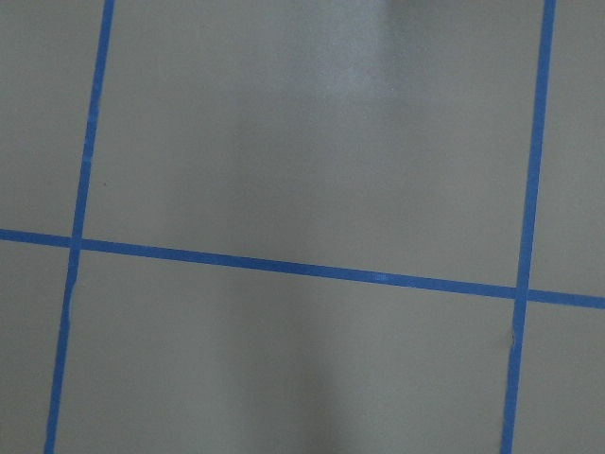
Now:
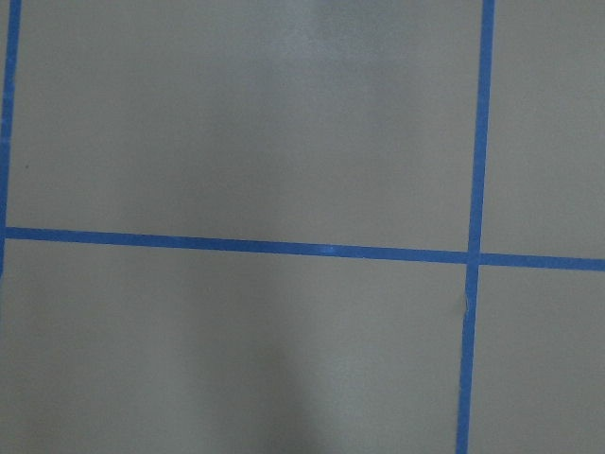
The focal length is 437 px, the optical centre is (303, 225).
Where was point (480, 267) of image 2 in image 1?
[528, 303]
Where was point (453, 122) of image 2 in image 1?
[506, 162]
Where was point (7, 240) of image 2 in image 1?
[81, 251]
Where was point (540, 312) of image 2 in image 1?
[586, 351]
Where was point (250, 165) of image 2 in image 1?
[310, 193]
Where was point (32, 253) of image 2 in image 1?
[104, 265]
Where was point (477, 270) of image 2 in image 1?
[525, 305]
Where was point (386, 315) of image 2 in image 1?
[433, 344]
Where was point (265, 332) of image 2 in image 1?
[315, 352]
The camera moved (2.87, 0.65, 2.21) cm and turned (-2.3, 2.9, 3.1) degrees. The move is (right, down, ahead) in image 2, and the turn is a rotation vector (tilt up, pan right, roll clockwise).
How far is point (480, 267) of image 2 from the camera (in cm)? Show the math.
In image 1: (528, 303)
Lens distortion: small
With the camera's turn undone = (528, 303) rotated by (2.3, -2.9, -3.1) degrees = (503, 272)
Parallax in x = 503 − 480 = 23 px
Pixels from centre = 503 − 303 = 200 px
Depth = (focal length × move right − pixels from centre × move ahead) ÷ parallax = (437 × 2.87 − 200 × 2.21) ÷ 23 = (1254.19 − 442) ÷ 23 = 812.19 ÷ 23 = 35.3 cm
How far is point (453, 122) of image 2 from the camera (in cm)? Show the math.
In image 1: (506, 162)
Lens distortion: small
With the camera's turn undone = (506, 162) rotated by (2.3, -2.9, -3.1) degrees = (477, 135)
Parallax in x = 477 − 453 = 24 px
Pixels from centre = 477 − 303 = 174 px
Depth = (focal length × move right − pixels from centre × move ahead) ÷ parallax = (437 × 2.87 − 174 × 2.21) ÷ 24 = (1254.19 − 384.54) ÷ 24 = 869.65 ÷ 24 = 36.2 cm
